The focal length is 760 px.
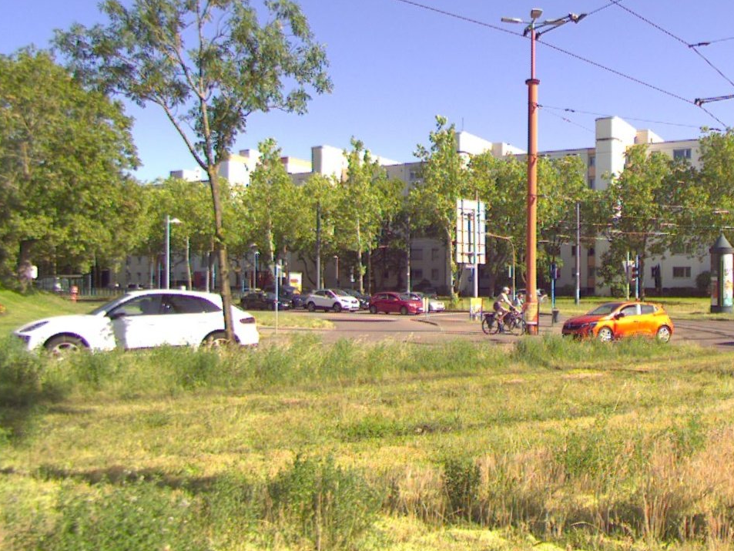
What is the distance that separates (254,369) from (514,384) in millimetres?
3809

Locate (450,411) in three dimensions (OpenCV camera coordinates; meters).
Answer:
(0.87, 1.34, 7.71)

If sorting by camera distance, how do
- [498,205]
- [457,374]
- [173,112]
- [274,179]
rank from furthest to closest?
1. [498,205]
2. [274,179]
3. [173,112]
4. [457,374]

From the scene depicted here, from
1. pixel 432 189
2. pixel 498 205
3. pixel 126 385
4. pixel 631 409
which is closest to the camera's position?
pixel 631 409

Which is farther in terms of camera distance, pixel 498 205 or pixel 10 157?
pixel 498 205

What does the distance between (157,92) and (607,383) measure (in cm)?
973

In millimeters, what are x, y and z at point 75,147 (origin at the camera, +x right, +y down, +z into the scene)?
(-13889, -5969, 39644)

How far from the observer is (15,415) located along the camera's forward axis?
26.3 ft

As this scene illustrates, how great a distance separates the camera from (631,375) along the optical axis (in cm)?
1139

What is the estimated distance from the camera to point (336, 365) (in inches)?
465

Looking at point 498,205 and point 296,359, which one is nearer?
point 296,359

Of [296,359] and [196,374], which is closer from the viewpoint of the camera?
[196,374]

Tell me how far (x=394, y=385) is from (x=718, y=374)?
5.39 meters

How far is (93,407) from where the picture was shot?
28.1 ft

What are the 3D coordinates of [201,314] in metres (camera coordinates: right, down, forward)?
(-3.31, 0.78, 16.28)

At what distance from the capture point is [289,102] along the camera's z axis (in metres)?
14.3

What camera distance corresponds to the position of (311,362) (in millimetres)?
11699

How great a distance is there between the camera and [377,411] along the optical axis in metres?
7.99

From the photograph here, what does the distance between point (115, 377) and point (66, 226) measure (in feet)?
93.7

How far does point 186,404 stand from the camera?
8694mm

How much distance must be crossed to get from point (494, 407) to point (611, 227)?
223ft

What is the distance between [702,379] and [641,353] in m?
5.62

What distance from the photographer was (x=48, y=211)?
37.8m
